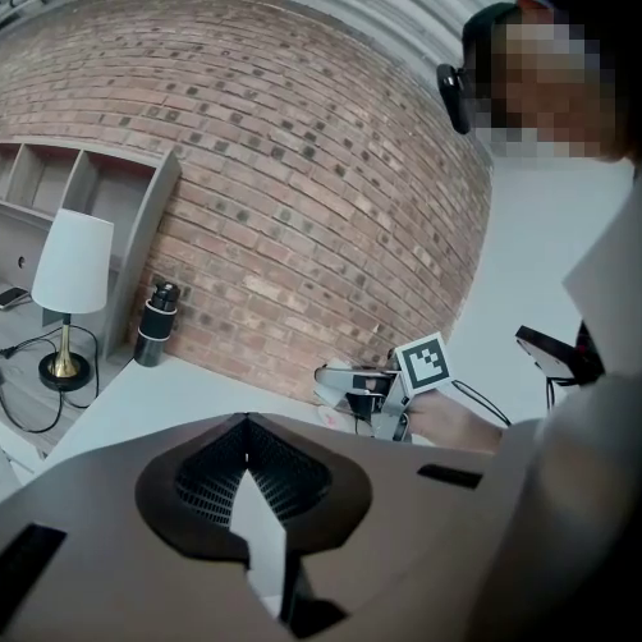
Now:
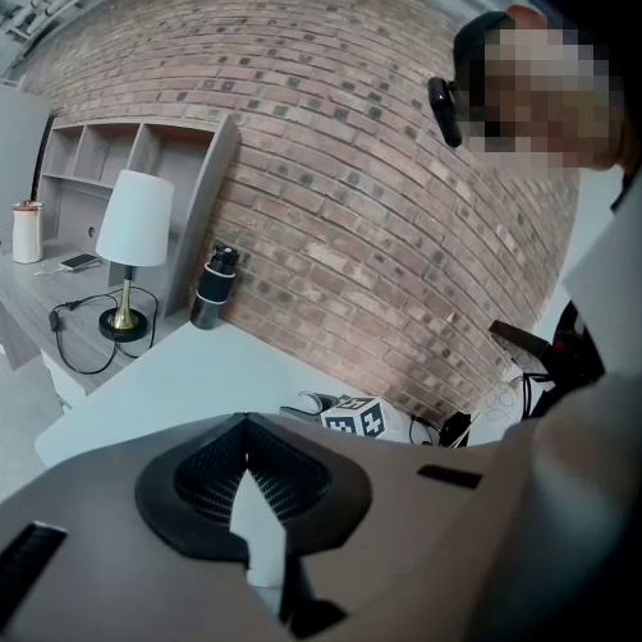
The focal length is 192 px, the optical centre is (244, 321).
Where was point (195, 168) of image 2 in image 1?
[134, 200]
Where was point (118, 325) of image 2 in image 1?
[59, 373]
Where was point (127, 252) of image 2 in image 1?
[66, 297]
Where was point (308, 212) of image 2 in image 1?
[245, 248]
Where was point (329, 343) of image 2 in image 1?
[271, 364]
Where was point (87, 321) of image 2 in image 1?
[26, 370]
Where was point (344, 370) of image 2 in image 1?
[288, 386]
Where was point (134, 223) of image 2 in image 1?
[74, 267]
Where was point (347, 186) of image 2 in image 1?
[279, 222]
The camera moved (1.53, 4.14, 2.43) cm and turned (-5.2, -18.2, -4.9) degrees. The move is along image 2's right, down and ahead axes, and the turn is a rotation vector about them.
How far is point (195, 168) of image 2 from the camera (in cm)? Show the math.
Same point in image 1: (134, 200)
Lens distortion: too large to triangulate
Depth ≈ 49.3 cm
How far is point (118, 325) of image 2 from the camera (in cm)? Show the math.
Same point in image 1: (59, 373)
Lens distortion: too large to triangulate
Depth ≈ 44.3 cm
